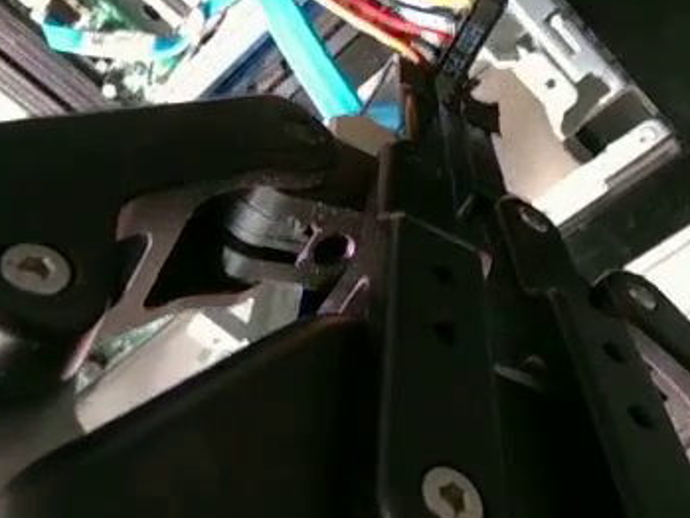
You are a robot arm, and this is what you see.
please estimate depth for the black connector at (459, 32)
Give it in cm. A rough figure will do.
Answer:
15 cm, roughly.
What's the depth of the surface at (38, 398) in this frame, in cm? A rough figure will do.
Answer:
Roughly 8 cm from the viewpoint.
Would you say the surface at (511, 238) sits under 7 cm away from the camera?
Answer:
No
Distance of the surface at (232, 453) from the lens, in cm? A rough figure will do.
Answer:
Roughly 7 cm.
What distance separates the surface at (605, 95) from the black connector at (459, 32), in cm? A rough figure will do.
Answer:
Around 4 cm.
